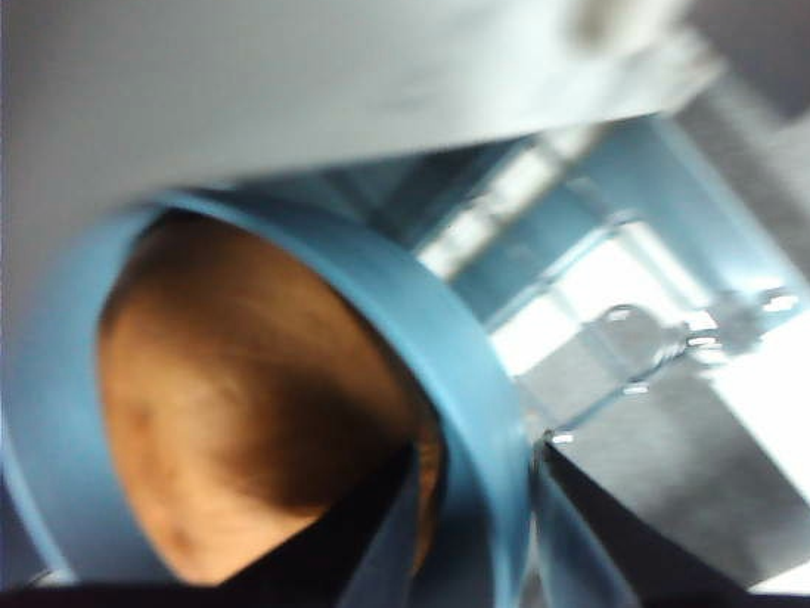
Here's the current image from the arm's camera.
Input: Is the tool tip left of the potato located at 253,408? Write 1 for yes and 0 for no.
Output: 0
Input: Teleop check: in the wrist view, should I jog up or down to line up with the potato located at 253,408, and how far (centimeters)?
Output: 1.5cm up in the tool frame.
